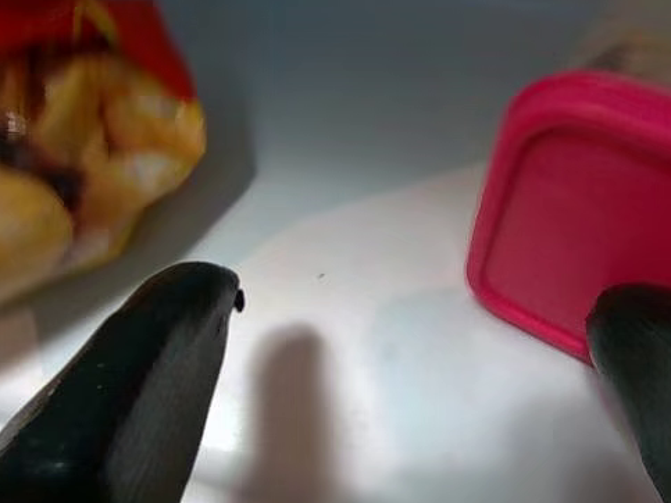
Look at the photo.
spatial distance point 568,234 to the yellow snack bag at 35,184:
10.2 centimeters
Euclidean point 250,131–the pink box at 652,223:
11.5 centimeters
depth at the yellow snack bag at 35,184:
11.3 centimeters
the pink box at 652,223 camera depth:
8.8 centimeters
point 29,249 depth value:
11.4 centimeters
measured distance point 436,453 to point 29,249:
9.0 centimeters
